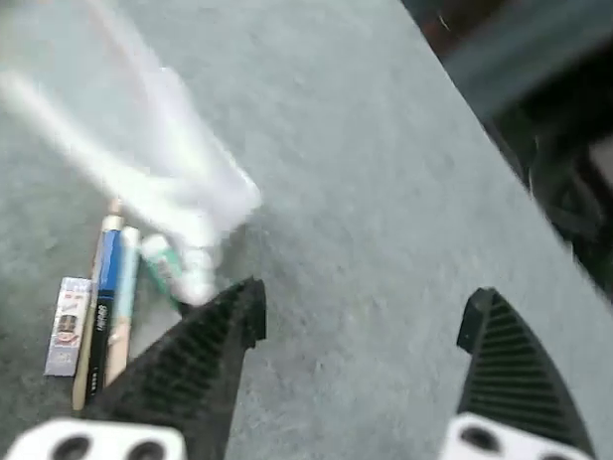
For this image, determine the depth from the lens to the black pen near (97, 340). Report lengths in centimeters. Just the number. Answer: 28
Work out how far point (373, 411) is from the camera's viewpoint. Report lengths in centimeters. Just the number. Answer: 35
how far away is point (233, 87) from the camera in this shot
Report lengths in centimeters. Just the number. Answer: 38
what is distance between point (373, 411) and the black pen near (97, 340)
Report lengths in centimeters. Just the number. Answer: 21
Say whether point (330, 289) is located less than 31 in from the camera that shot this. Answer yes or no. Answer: yes
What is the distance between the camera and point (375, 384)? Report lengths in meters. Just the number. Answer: 0.36
